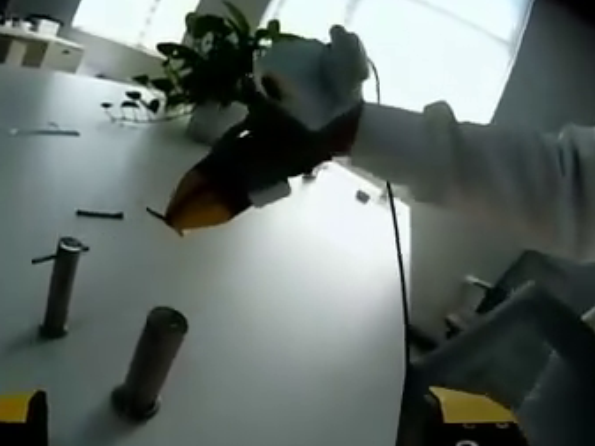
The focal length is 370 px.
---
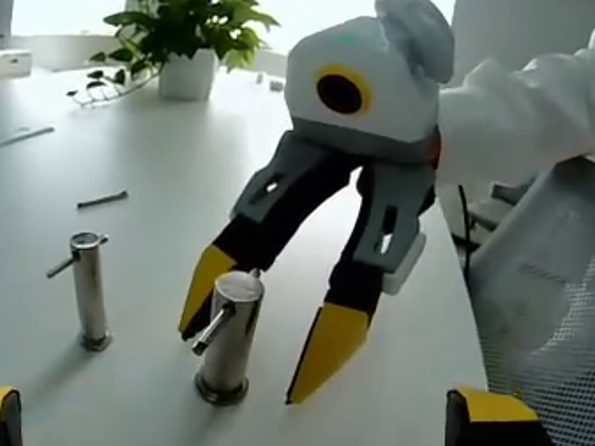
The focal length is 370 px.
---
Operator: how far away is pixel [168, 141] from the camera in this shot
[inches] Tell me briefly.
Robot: 19.6 inches from the camera.
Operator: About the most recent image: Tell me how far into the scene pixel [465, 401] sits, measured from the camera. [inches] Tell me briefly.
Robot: I'd estimate 3.9 inches.
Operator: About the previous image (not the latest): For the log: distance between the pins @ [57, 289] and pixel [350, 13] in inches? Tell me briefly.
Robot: Best guess: 108.6 inches.
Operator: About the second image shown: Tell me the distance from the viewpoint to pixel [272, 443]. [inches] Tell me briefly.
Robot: It's roughly 5.8 inches from the lens.
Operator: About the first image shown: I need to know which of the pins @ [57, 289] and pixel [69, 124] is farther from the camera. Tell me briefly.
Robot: Pixel [69, 124] sits farther back.
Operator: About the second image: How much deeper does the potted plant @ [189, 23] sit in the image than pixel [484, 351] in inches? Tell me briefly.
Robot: Just about 17.2 inches.
